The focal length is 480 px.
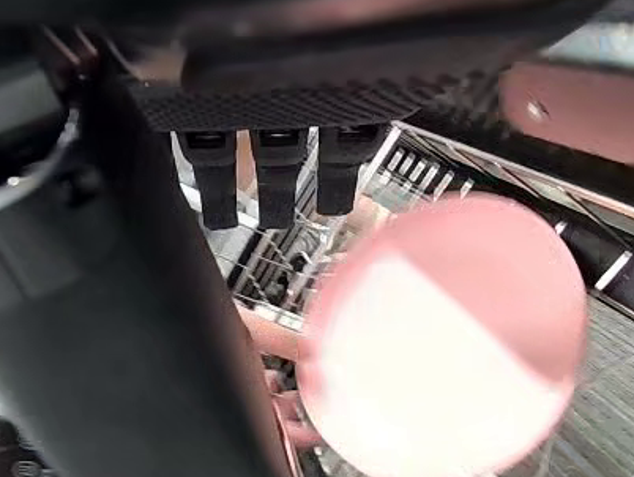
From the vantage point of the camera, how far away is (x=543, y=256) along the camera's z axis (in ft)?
0.94

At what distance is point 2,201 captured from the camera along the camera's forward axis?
4.0cm

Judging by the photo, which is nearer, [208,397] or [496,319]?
[208,397]

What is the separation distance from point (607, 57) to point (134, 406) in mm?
160

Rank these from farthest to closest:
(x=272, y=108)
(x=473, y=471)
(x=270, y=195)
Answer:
(x=473, y=471)
(x=270, y=195)
(x=272, y=108)

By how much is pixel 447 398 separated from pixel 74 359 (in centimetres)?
29.2

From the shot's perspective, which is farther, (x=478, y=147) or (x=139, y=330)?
(x=478, y=147)

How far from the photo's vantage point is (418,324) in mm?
334

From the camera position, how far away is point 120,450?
57 mm

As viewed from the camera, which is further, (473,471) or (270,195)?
(473,471)

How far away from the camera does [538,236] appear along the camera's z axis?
0.29 meters

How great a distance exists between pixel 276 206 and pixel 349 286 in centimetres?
21.3

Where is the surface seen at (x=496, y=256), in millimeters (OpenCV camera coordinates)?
(108, 12, 308)

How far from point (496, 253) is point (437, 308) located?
5.1cm

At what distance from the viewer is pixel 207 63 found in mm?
56

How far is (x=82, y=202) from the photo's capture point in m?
0.04

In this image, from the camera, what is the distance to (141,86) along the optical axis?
63 mm

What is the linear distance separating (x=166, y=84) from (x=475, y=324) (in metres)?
0.28

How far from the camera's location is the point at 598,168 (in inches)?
8.69

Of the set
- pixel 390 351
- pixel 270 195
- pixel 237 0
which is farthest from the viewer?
pixel 390 351

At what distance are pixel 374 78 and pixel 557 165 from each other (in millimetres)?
208

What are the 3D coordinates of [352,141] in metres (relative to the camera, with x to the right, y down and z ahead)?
(0.009, -0.026, 0.136)

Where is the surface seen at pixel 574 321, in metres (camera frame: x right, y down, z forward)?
(0.134, 0.045, 0.267)
